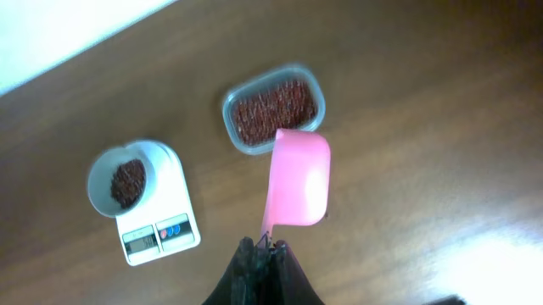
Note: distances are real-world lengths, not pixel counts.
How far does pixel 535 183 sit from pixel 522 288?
0.154 m

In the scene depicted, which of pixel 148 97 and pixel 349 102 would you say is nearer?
pixel 349 102

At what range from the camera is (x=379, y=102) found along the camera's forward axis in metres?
0.482

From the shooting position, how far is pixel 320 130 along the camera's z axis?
49.5 centimetres

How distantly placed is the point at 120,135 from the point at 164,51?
210 mm

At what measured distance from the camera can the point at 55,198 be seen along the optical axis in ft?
1.966

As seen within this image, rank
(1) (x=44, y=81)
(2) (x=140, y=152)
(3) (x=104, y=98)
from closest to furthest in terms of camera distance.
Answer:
(2) (x=140, y=152) → (3) (x=104, y=98) → (1) (x=44, y=81)

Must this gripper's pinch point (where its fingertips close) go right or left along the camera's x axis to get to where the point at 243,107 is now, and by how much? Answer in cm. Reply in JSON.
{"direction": "left", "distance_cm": 4.5}

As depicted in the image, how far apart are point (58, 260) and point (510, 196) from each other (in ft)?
2.740

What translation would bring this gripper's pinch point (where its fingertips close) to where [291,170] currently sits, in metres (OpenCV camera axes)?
(0.009, -0.027, 0.020)

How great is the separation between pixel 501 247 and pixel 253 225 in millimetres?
382

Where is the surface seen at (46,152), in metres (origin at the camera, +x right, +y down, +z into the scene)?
(-0.515, 0.000, 0.630)

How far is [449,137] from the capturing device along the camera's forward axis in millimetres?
446

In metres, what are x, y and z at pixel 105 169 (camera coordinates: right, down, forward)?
(-0.301, 0.031, 0.504)

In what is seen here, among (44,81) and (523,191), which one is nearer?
(523,191)

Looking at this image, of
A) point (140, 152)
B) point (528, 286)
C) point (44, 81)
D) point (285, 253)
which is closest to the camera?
point (285, 253)

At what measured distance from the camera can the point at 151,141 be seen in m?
0.572

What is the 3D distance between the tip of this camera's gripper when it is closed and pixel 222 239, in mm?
431

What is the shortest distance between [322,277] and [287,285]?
0.434 metres

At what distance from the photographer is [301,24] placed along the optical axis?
545 mm

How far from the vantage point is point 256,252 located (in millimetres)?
80

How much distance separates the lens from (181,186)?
1.678ft

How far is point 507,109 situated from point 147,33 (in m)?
0.720

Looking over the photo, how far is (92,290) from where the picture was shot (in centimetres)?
53.8

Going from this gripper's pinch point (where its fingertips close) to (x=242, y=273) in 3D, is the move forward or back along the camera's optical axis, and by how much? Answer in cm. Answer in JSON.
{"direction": "back", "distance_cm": 2.6}

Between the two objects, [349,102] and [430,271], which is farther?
[349,102]

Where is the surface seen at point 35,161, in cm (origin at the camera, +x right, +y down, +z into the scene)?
(-54.3, 2.1, 63.2)
